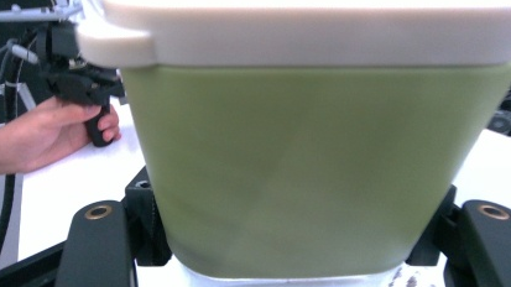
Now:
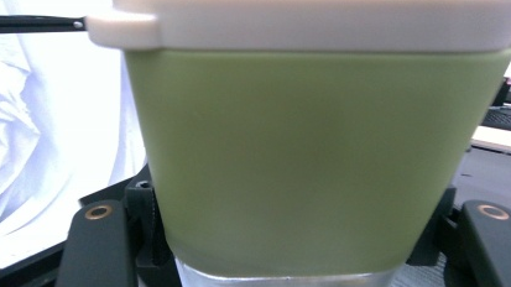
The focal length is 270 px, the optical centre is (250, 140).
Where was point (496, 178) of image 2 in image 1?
out of view
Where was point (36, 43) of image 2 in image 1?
out of view
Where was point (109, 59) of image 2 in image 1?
out of view
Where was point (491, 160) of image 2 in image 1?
out of view
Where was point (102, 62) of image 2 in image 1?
out of view
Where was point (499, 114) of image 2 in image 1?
out of view
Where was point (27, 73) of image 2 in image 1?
out of view
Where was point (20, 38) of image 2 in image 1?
out of view
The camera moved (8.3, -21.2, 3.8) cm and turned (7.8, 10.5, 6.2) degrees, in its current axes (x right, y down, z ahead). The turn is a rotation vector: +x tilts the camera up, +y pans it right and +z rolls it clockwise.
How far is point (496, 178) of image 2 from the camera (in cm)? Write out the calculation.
Same point in image 1: out of view, so can't triangulate
Estimated depth ≈ 122.6 cm
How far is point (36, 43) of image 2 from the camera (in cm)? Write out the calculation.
Same point in image 1: out of view, so can't triangulate
Estimated depth ≈ 127.6 cm
